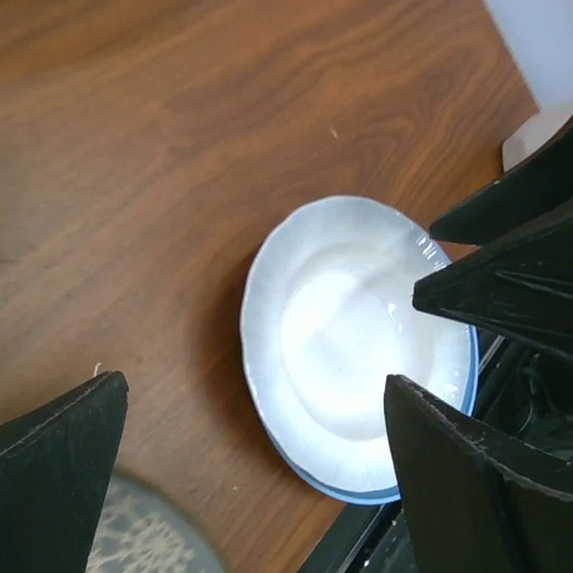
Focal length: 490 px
Measure the sideways offset of the white plate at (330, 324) from the jaws. Roughly is fine.
41 millimetres right
Looking at this photo, what's the depth of the white plate? Roughly is fine.
325 millimetres
